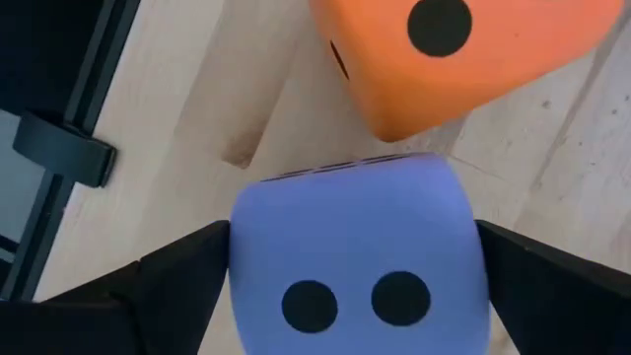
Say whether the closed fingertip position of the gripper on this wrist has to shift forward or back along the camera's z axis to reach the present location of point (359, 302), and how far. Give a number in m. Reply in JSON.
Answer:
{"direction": "back", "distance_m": 0.024}

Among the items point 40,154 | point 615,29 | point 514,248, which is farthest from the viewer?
point 40,154

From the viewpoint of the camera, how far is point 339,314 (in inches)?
3.38

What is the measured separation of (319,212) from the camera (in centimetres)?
8.8

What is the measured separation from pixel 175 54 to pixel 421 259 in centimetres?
15.4

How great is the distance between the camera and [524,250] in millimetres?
80

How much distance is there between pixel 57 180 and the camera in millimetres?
177

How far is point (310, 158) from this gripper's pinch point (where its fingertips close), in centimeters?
6.5

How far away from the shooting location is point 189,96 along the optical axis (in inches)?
6.54

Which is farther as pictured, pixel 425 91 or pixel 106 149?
pixel 106 149

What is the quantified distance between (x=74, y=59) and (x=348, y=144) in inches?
5.92

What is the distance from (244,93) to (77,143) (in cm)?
9.4

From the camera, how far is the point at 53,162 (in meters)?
0.17

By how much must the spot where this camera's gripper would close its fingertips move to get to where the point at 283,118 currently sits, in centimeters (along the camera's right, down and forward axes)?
(-2.7, -5.0, 5.5)

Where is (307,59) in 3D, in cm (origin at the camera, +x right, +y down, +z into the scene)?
(-0.4, -6.0, 15.9)

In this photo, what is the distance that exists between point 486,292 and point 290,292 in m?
0.05

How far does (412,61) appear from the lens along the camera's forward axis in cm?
8.3

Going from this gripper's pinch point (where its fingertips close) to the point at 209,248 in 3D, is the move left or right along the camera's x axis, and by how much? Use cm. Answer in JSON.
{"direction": "left", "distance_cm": 4.0}

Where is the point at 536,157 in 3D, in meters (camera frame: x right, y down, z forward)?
(0.109, -0.011, 0.156)

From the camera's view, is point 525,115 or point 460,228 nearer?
point 460,228

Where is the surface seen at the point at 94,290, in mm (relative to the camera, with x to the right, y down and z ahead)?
(-43, 21, 61)

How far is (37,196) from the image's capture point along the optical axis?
7.06 inches

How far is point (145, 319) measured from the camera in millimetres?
63

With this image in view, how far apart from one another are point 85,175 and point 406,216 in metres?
0.17

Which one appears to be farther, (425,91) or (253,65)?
(253,65)

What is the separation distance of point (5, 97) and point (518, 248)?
244mm

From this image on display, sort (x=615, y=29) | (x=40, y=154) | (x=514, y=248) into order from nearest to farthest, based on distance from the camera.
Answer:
(x=514, y=248) < (x=615, y=29) < (x=40, y=154)
